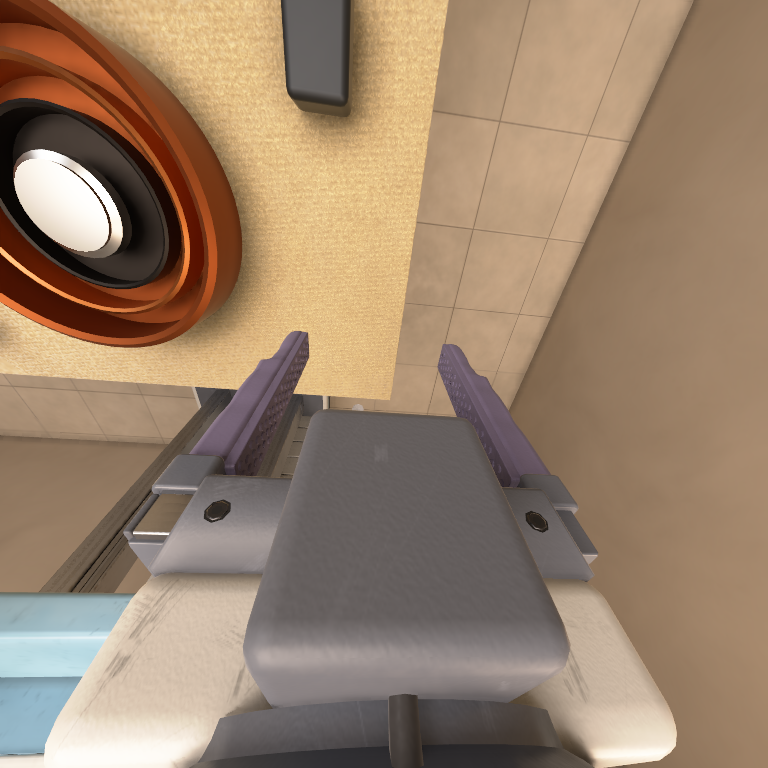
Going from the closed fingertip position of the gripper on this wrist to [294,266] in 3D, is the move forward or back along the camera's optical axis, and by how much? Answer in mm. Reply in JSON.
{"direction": "forward", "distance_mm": 217}

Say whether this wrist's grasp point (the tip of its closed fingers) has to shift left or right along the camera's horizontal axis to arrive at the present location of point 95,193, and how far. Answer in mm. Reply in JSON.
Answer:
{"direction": "left", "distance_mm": 301}

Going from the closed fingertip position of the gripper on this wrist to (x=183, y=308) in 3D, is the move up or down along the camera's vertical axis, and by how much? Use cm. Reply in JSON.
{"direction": "up", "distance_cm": 9.1}

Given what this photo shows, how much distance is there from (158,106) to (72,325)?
293 mm

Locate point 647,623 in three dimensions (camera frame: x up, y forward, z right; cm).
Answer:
(-65.7, 74.0, 72.3)

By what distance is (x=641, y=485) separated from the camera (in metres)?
0.782

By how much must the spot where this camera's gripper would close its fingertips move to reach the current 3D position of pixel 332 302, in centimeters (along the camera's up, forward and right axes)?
(10.4, 24.6, -7.4)

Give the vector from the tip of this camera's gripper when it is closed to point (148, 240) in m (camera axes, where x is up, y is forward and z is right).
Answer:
(0.165, 0.182, -0.300)

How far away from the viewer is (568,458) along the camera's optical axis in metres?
1.058

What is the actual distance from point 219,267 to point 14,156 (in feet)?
0.806

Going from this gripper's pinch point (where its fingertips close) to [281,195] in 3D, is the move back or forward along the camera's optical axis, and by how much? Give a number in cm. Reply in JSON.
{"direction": "forward", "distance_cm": 17.2}

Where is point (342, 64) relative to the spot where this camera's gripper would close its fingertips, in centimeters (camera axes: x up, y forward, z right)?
(27.2, 8.0, -3.3)

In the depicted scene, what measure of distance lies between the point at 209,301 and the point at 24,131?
0.243 meters

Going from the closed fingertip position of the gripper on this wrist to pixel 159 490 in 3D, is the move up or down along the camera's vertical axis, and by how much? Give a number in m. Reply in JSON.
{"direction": "down", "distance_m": 0.047}

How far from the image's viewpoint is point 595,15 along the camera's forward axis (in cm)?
74.8

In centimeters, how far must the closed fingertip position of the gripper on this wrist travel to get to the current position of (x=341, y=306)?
27.5

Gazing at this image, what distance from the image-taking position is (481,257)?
3.532 ft

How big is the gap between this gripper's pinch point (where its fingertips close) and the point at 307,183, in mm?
295

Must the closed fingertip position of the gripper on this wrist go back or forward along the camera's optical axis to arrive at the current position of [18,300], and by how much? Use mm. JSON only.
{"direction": "forward", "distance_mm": 169}

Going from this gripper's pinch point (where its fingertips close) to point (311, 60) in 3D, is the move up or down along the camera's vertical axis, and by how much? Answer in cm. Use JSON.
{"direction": "up", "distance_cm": 27.3}
